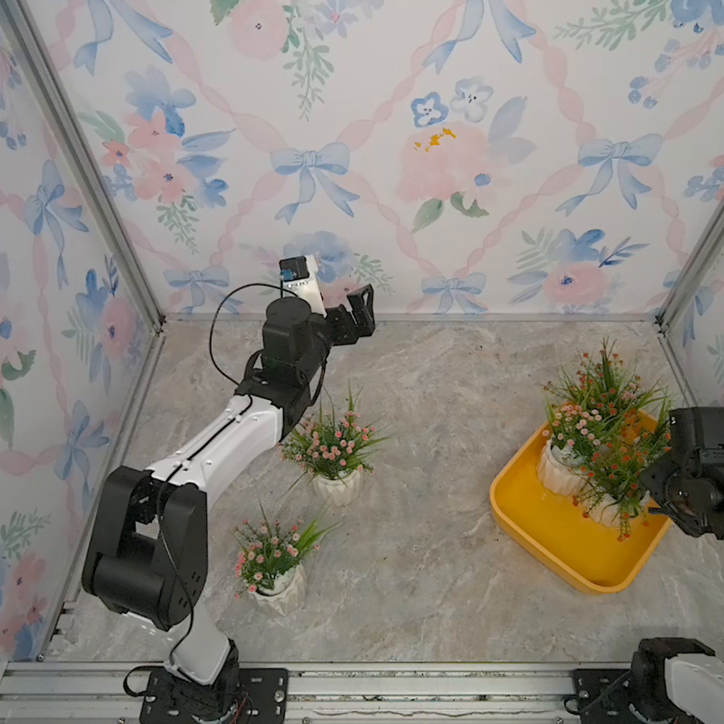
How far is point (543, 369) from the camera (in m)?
1.137
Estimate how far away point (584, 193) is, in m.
1.031
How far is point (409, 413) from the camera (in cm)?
106.8
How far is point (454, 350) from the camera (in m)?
1.174
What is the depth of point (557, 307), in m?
1.253
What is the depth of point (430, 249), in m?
1.127
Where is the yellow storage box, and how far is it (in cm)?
(571, 541), 82.4 cm
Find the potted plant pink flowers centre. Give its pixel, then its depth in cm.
(330, 447), 84.1 cm
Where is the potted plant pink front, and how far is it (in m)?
(266, 548), 0.746 m
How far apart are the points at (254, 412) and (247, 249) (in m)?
0.605
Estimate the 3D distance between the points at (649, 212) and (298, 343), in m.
0.795
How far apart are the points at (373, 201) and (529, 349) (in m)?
0.463
